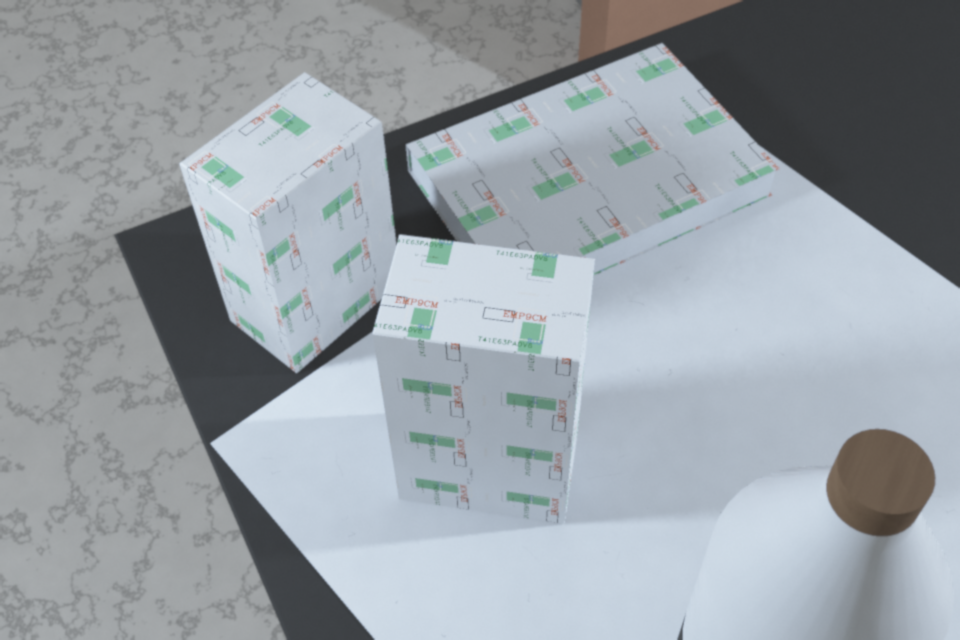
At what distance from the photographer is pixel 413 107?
223.9 centimetres

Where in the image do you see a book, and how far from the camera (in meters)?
(594, 165), 0.826 meters

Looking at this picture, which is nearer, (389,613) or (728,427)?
(389,613)

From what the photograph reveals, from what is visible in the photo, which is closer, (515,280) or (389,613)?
(515,280)

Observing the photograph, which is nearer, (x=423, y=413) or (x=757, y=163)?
(x=423, y=413)

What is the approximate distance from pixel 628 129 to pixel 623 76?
0.055 meters

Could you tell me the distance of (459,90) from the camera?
2263 millimetres

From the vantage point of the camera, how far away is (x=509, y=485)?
2.196 feet

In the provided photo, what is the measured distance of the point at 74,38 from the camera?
2.369 m

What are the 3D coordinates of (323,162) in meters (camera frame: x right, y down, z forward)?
(-0.088, -0.089, 0.662)

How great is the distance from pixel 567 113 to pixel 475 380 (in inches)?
13.07

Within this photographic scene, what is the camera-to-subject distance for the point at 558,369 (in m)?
0.564

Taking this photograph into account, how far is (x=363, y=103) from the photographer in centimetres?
224.7

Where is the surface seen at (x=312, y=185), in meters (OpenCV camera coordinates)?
(-0.094, -0.076, 0.663)

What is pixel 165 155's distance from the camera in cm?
217.7

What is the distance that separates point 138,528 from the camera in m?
1.739

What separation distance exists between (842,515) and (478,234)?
0.450m

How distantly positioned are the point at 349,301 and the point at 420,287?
0.192 m
